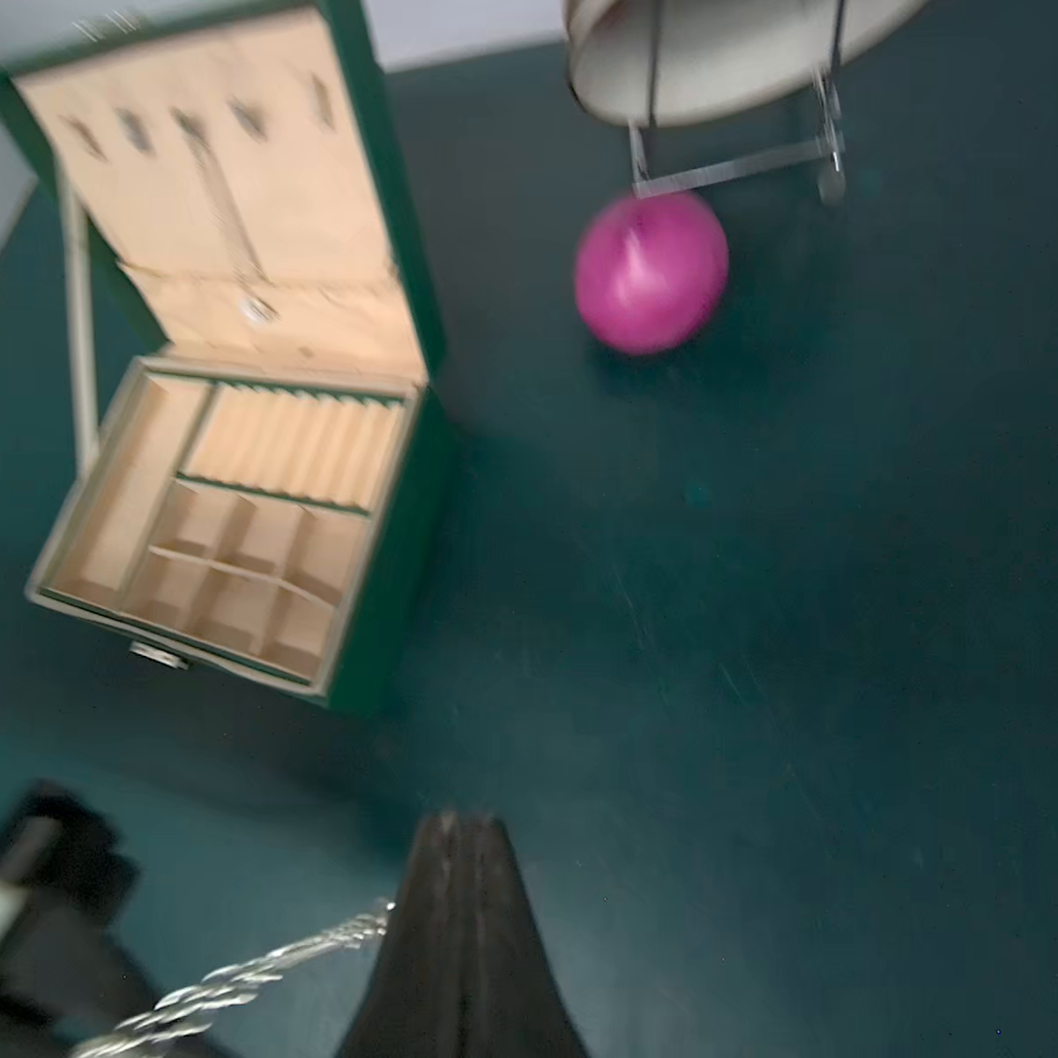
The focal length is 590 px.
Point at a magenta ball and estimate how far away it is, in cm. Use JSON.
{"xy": [651, 277], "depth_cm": 31.9}
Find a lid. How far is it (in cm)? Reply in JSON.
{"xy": [204, 134], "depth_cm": 30.8}
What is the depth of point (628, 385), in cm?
37.5
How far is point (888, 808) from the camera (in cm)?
26.0
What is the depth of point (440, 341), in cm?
35.8
